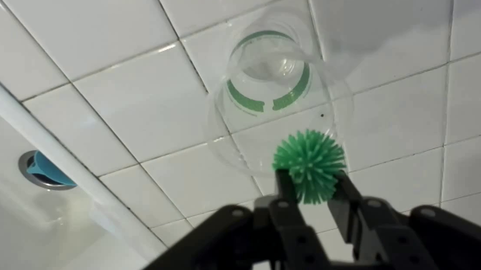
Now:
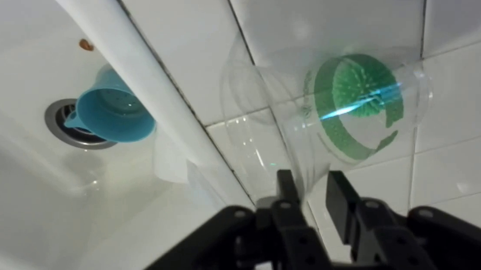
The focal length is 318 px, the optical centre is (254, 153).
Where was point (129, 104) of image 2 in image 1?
hidden
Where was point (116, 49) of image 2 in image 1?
[26, 130]
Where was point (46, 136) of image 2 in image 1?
[19, 179]
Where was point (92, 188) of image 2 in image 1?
[57, 223]
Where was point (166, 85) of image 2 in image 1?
[63, 151]
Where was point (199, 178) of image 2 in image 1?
[104, 213]
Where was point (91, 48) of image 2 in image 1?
hidden
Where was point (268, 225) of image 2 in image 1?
on the gripper
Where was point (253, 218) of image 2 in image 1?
on the gripper
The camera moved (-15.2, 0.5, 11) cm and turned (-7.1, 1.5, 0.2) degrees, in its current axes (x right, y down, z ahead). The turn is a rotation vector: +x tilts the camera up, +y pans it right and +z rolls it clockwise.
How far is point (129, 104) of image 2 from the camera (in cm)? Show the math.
In image 1: hidden, so can't triangulate
Estimated depth ≈ 46.2 cm
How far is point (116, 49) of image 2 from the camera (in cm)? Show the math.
In image 1: (26, 130)
Lens distortion: small
With the camera's turn undone = (26, 130) rotated by (7.1, -1.5, -0.2) degrees = (9, 90)
Shift in x = 9 - 116 = -107 px
Pixels from centre = 9 - 254 = -245 px
Depth = (focal length · move right - pixels from centre · move ahead) / shift = (318 · (-15.2) - (-245) · 11) / (-107) = (-4833.6 - (-2695)) / (-107) = -2138.6 / (-107) = 20.0 cm
